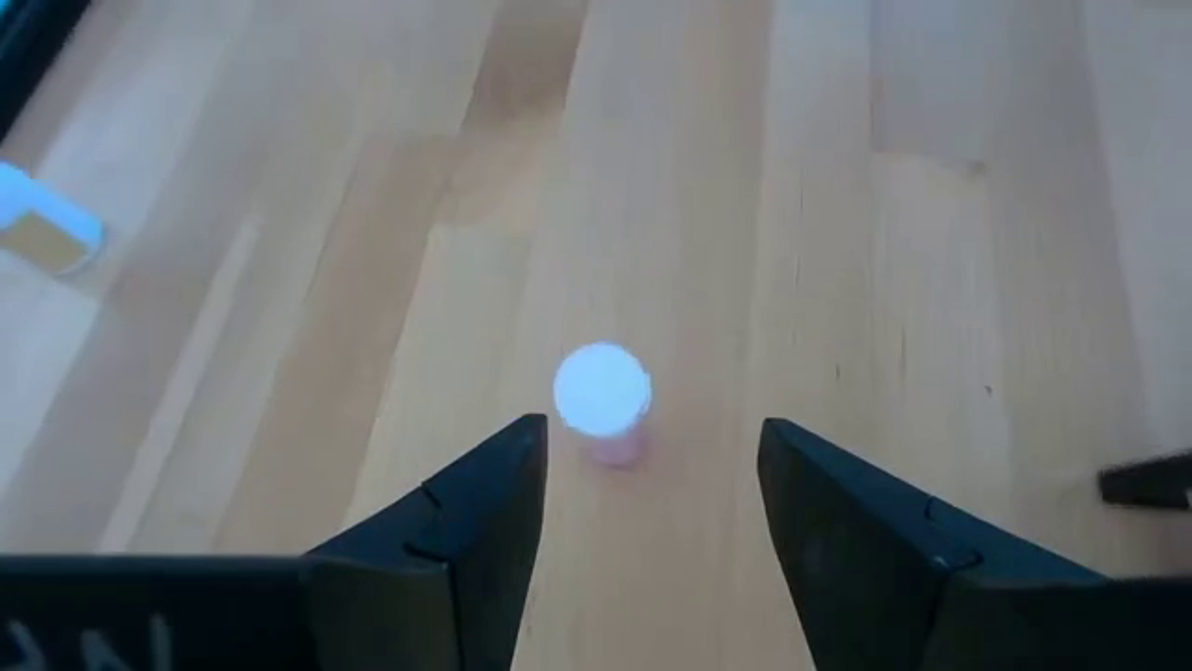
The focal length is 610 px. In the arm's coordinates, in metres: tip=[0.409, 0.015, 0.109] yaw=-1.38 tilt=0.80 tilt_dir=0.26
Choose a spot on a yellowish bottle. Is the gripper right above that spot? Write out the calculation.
Yellowish bottle: at (51, 233)
Spot straight below the gripper: (655, 534)
Offset right in the picture ≈ -0.256 m
Offset up in the picture ≈ 0.124 m
Picture right, in the arm's axes = (cos(yaw), sin(yaw)) = (cos(-1.38), sin(-1.38)) = (0.190, -0.982)
Picture up, in the arm's axes = (-sin(yaw), cos(yaw)) = (0.982, 0.190)
Move = offset right × picture right + offset up × picture up = -0.256 × (0.190, -0.982) + 0.124 × (0.982, 0.190) = (0.073, 0.275) m
Target = tip + move = (0.409, 0.015) + (0.073, 0.275) = (0.482, 0.290) m
Length of the move = √(0.073² + 0.275²) = 0.285 m
Lined up (within 0.02 m)? 0.285 ≥ 0.02, so no
